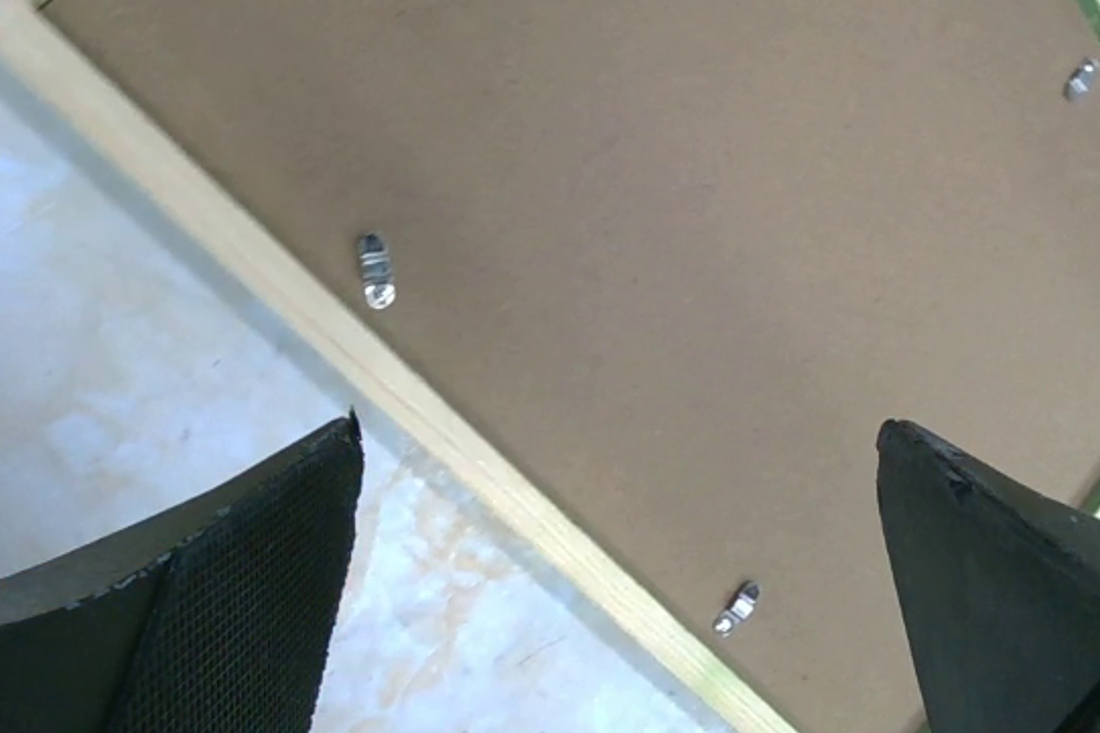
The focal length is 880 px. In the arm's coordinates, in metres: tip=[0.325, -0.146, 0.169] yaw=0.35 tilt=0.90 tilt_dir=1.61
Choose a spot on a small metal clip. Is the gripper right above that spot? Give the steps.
Small metal clip: at (370, 248)
Going straight down, the gripper lands at: (461, 378)
Offset right in the picture ≈ -0.029 m
Offset up in the picture ≈ 0.041 m
Picture right, in the arm's axes = (cos(yaw), sin(yaw)) = (cos(0.35), sin(0.35)) = (0.939, 0.343)
Picture up, in the arm's axes = (-sin(yaw), cos(yaw)) = (-0.343, 0.939)
Move = offset right × picture right + offset up × picture up = -0.029 × (0.939, 0.343) + 0.041 × (-0.343, 0.939) = (-0.041, 0.029) m
Goal = tip + move = (0.325, -0.146) + (-0.041, 0.029) = (0.284, -0.117) m
Length of the move = √((-0.041)² + 0.029²) = 0.050 m
Lined up (within 0.02 m)? 0.050 ≥ 0.02, so no
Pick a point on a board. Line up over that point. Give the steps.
Board: at (662, 76)
Going straight down, the gripper lands at: (461, 378)
Offset right in the picture ≈ 0.068 m
Offset up in the picture ≈ 0.103 m
Picture right, in the arm's axes = (cos(yaw), sin(yaw)) = (cos(0.35), sin(0.35)) = (0.939, 0.343)
Picture up, in the arm's axes = (-sin(yaw), cos(yaw)) = (-0.343, 0.939)
Move = offset right × picture right + offset up × picture up = 0.068 × (0.939, 0.343) + 0.103 × (-0.343, 0.939) = (0.029, 0.120) m
Goal = tip + move = (0.325, -0.146) + (0.029, 0.120) = (0.354, -0.026) m
Length of the move = √(0.029² + 0.120²) = 0.123 m
Lined up to begin with (within 0.02 m)? 0.123 ≥ 0.02, so no
